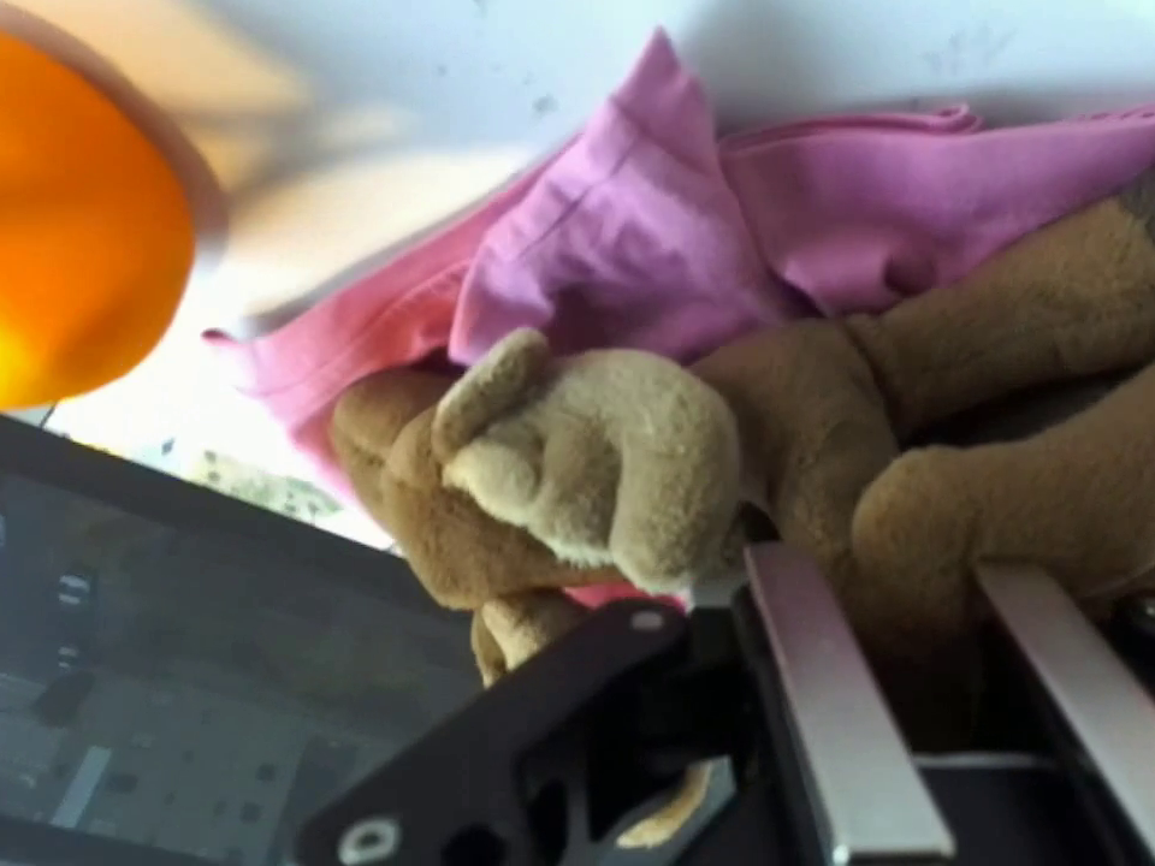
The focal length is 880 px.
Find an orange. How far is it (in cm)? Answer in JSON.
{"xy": [25, 217], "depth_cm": 15.3}
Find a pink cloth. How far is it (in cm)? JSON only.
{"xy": [902, 181], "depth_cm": 15.7}
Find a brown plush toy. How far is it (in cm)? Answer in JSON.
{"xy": [806, 422], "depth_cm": 14.6}
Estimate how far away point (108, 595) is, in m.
0.891
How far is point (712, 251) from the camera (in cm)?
16.1
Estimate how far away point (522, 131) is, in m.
0.172
